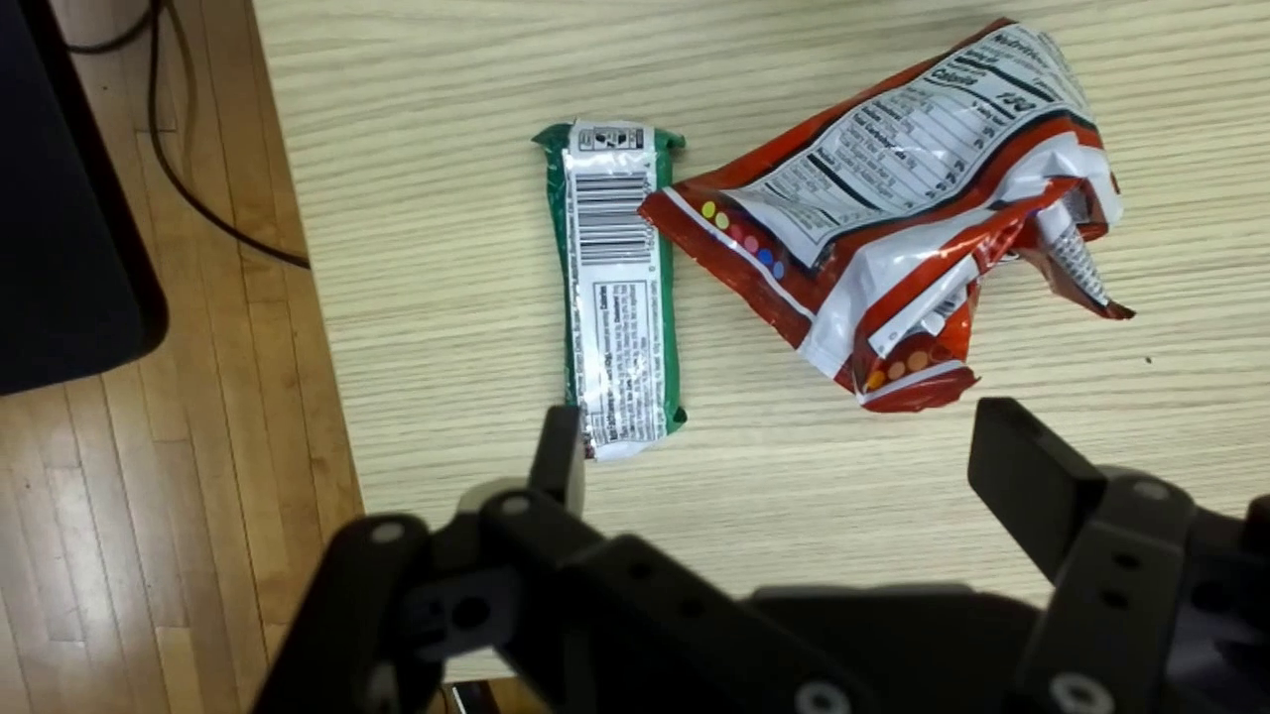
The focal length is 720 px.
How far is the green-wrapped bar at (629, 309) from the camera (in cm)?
26.8
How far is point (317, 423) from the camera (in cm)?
107.4
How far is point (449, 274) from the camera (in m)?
0.283
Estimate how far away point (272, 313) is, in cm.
103.5
